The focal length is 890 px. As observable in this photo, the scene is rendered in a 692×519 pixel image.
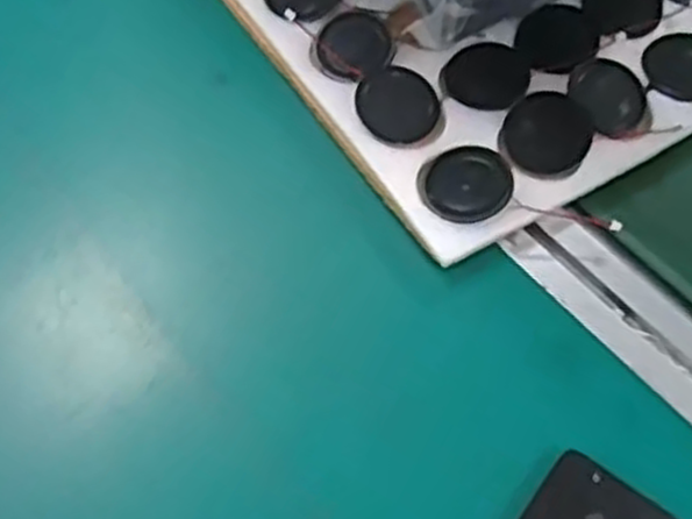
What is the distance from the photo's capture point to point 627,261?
1.413 feet

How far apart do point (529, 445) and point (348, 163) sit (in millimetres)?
159

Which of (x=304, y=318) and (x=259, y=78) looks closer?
(x=304, y=318)

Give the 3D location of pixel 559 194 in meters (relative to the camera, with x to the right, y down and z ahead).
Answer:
(0.104, -0.031, 0.433)

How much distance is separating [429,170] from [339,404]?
121 millimetres

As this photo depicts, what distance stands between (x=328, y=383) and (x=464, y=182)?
0.381 feet

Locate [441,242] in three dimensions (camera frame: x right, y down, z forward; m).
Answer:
(0.044, -0.008, 0.416)

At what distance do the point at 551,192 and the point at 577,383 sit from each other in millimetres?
93

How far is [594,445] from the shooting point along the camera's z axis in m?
0.394

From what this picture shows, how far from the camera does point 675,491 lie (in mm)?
378

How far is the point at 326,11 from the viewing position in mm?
479

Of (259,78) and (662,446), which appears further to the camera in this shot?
(259,78)

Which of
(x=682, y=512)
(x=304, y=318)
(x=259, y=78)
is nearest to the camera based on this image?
(x=682, y=512)

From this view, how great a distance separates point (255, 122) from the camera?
0.458 m

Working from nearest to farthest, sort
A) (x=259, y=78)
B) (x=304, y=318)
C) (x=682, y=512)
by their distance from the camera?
(x=682, y=512) < (x=304, y=318) < (x=259, y=78)

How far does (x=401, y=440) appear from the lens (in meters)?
0.404

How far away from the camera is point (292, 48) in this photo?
18.65 inches

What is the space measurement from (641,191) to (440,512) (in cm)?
18.9

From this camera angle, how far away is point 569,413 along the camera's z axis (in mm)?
400

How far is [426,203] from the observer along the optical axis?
1.392 feet

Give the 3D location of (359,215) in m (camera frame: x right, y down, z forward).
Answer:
(0.007, -0.021, 0.427)

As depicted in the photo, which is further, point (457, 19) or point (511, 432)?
point (457, 19)
